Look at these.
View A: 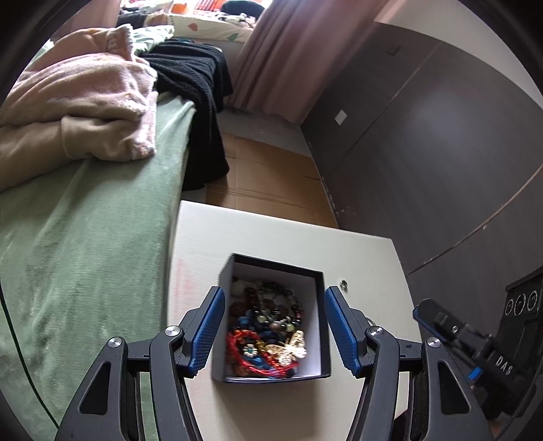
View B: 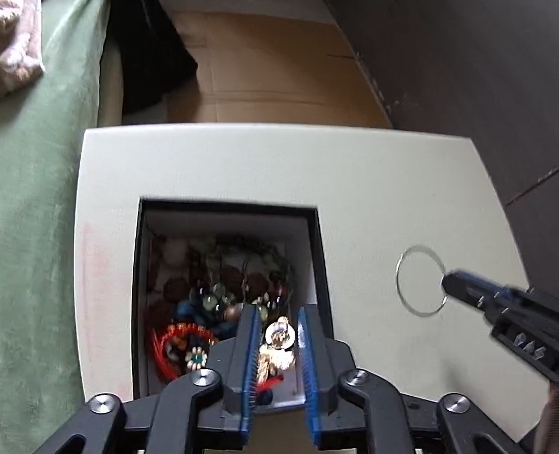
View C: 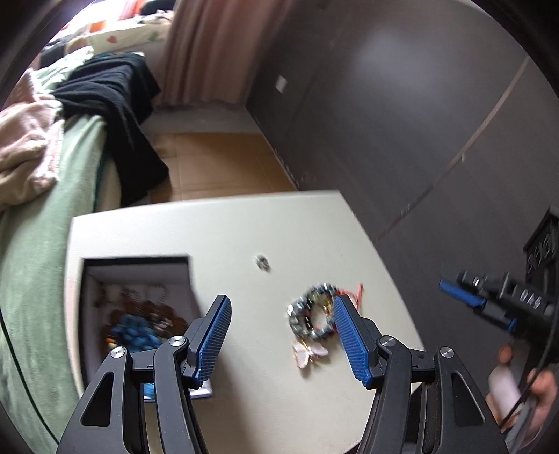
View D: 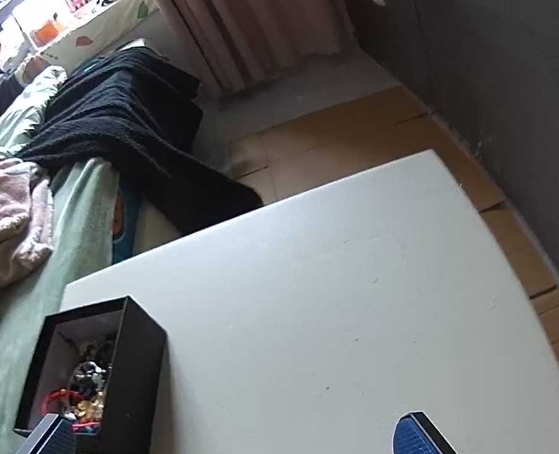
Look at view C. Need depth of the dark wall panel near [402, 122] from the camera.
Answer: 52.1 centimeters
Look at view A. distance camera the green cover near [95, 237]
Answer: 17.6 centimeters
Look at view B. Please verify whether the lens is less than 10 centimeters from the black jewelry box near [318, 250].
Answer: no
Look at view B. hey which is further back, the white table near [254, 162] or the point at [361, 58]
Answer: the point at [361, 58]
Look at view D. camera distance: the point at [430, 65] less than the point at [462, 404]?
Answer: no
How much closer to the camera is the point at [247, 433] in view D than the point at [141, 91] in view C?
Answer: 37.7 centimeters
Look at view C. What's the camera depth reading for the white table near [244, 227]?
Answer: 27.0 centimeters
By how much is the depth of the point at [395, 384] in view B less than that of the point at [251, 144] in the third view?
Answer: 93.5 centimeters
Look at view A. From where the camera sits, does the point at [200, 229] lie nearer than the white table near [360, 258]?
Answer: yes
